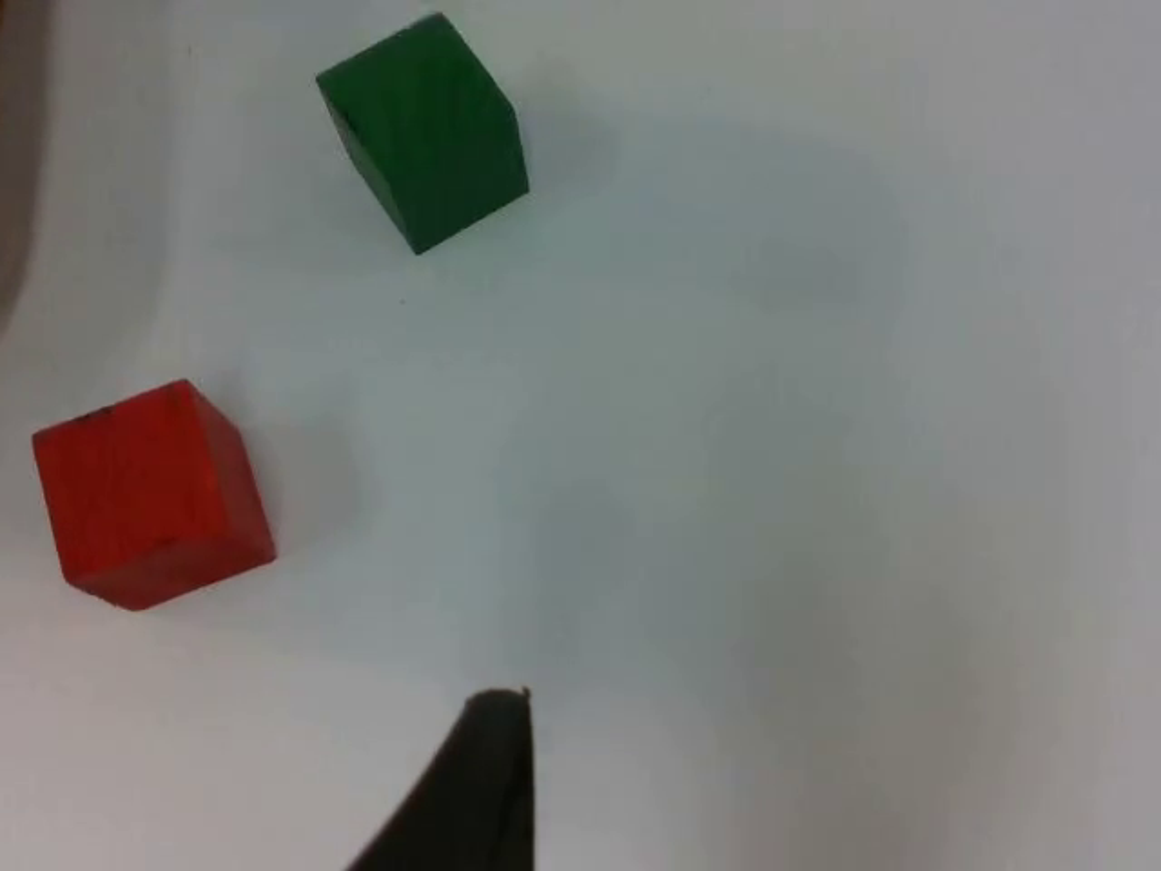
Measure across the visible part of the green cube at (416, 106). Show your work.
Physical size ≈ 6.6 cm
Edge pixels: (380, 43), (480, 218)
Size in pixels = sqrt((480 - 380)^2 + (218 - 43)^2) = 202 px
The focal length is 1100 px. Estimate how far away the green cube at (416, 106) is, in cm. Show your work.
Depth = focal length * physical size / size in pixels = 1100 * 6.6 / 202 = 35.9 cm
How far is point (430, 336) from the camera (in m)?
0.393
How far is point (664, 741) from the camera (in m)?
0.346
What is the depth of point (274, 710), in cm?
35.5
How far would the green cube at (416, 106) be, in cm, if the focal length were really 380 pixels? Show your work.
Depth = focal length * physical size / size in pixels = 380 * 6.6 / 202 = 12.4 cm
